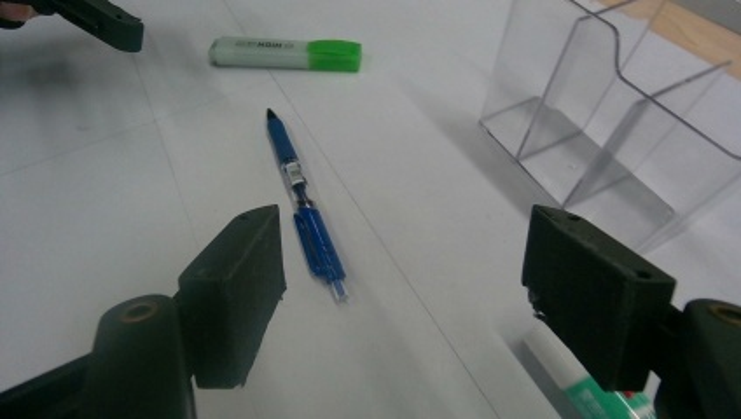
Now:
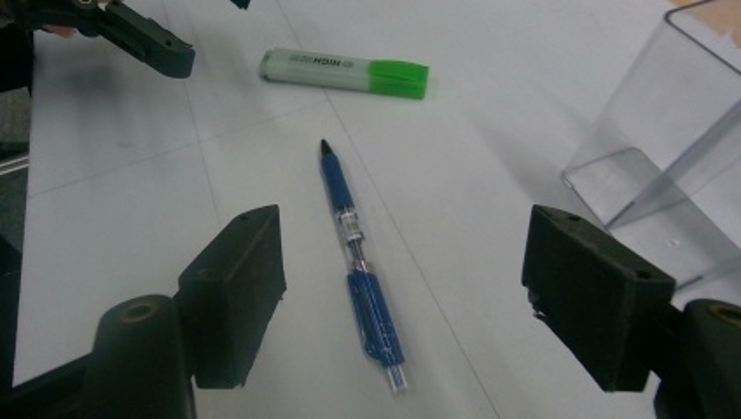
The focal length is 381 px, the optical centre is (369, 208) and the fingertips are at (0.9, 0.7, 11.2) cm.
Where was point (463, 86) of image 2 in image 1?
[393, 59]
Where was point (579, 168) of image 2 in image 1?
[493, 116]
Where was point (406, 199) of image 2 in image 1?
[344, 151]
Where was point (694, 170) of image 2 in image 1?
[564, 92]
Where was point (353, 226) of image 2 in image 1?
[297, 173]
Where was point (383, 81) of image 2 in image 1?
[321, 58]
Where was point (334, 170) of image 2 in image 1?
[279, 131]
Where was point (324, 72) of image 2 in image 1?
[267, 54]
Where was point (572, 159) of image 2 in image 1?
[484, 107]
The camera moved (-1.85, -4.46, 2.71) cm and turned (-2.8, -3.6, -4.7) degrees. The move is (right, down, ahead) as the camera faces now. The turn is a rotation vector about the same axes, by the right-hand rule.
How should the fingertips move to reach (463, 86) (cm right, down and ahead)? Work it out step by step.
Same point in image 1: (393, 59)
Lens distortion: small
Without the rotation = (393, 59) rotated by (2.8, 3.6, 4.7) degrees = (431, 40)
Disparity in y = 40 - 86 = -46 px
Pixels from centre = 40 - 208 = -168 px
Depth = (focal length * move down - pixels from centre * move ahead) / disparity = (381 * (-4.46) - (-168) * 2.71) / (-46) = (-1699.26 - (-455.28)) / (-46) = -1243.98 / (-46) = 27.0 cm
Right of the camera = (x - centre x) * depth / focal length = (463 - 369) * 27.0 / 381 = 6.7 cm
Down from the camera = (y - centre y) * depth / focal length = (86 - 208) * 27.0 / 381 = -8.6 cm
From the fingertips = (right, down, depth) - fingertips = (6.7, -8.6, 27.0) - (0.9, 0.7, 11.2) = (5.8, -9.3, 15.8) cm
Would the fingertips close on that exact spot? no
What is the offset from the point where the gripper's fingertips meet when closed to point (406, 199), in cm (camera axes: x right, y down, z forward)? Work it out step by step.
Same point in image 1: (344, 151)
Lens distortion: small
Without the rotation = (344, 151) rotated by (2.8, 3.6, 4.7) degrees = (373, 131)
Disparity in y = 131 - 199 = -68 px
Pixels from centre = 131 - 208 = -77 px
Depth = (focal length * move down - pixels from centre * move ahead) / disparity = (381 * (-4.46) - (-77) * 2.71) / (-68) = (-1699.26 - (-208.67)) / (-68) = -1490.59 / (-68) = 21.9 cm
Right of the camera = (x - centre x) * depth / focal length = (406 - 369) * 21.9 / 381 = 2.1 cm
Down from the camera = (y - centre y) * depth / focal length = (199 - 208) * 21.9 / 381 = -0.5 cm
From the fingertips = (right, down, depth) - fingertips = (2.1, -0.5, 21.9) - (0.9, 0.7, 11.2) = (1.2, -1.2, 10.7) cm
Would the fingertips close on that exact spot? no
